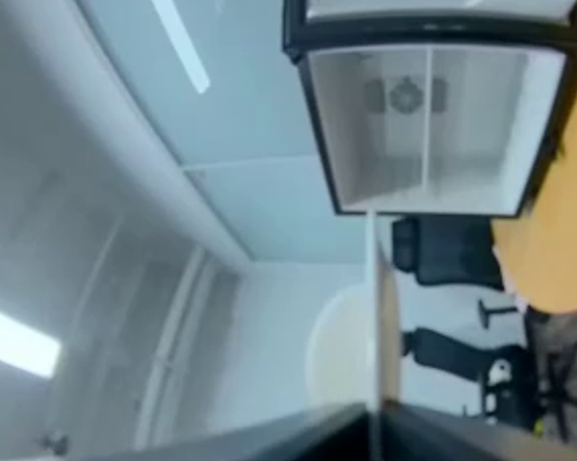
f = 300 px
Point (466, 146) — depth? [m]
0.673
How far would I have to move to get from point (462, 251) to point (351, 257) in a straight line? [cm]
91.1
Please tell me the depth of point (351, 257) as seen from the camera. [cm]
223.4
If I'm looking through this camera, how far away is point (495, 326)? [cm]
169.5
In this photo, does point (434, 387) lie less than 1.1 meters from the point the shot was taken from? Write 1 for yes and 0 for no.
0
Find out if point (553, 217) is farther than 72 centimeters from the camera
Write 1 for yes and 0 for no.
0
